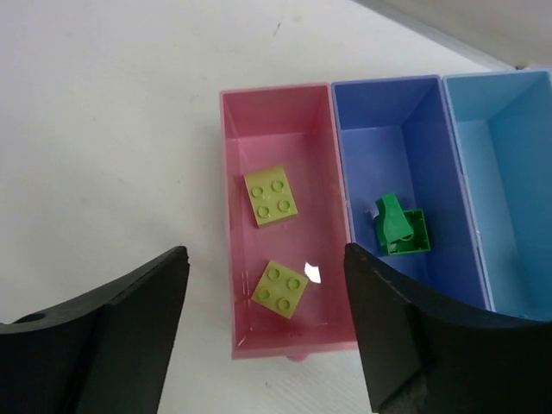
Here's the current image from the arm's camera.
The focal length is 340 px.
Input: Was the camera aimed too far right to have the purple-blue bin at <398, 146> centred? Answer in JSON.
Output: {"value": "no"}
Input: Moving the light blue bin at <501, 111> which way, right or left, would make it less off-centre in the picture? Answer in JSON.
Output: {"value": "left"}
